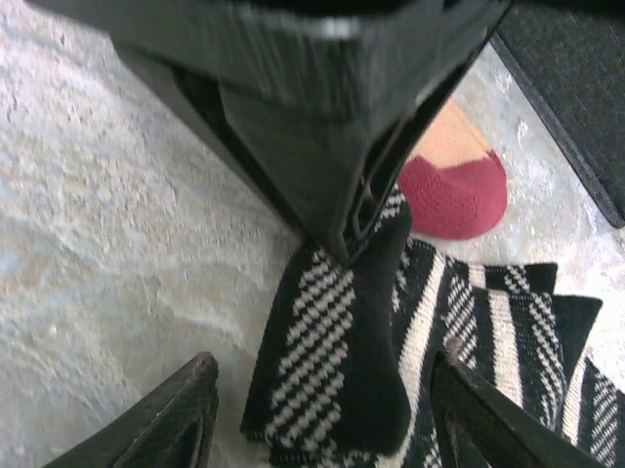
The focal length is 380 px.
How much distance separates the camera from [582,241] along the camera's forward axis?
0.235 meters

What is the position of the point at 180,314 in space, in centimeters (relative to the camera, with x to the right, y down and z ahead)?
(-3.8, 2.2, 10.6)

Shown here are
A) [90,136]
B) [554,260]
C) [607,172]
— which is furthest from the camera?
[607,172]

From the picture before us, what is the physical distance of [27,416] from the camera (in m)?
0.083

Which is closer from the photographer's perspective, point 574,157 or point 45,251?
point 45,251

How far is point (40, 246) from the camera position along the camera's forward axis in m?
0.095

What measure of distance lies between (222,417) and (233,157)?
2.80 inches

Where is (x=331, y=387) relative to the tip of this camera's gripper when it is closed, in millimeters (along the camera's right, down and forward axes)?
(2, 5, 5)

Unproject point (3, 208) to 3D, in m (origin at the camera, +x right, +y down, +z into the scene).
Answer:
(-0.078, -0.007, 0.094)

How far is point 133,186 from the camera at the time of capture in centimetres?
11.1

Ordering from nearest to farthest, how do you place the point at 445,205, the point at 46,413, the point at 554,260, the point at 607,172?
the point at 46,413, the point at 445,205, the point at 554,260, the point at 607,172

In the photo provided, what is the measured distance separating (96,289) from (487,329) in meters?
0.133

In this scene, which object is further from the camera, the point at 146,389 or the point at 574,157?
the point at 574,157

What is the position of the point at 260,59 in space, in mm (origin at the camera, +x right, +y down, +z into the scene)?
(-6, -20, 43)

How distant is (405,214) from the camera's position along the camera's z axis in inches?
4.94

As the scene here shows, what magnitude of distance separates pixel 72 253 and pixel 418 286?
0.105 metres

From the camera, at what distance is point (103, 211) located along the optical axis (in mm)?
105

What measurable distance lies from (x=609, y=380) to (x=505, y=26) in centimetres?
22.6

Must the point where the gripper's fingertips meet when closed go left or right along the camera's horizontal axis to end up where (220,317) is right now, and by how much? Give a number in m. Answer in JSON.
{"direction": "left", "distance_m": 0.030}

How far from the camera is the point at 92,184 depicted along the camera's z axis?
4.17 inches

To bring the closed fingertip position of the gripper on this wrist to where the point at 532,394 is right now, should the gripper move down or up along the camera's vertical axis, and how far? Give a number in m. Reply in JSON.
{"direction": "down", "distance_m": 0.024}

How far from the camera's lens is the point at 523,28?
24.8 cm

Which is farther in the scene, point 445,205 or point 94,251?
point 445,205

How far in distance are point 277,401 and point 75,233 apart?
69mm

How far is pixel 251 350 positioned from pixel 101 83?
94 mm

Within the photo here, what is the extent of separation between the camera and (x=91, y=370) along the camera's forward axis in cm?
9.2

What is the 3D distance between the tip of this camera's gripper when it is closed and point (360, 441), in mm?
21
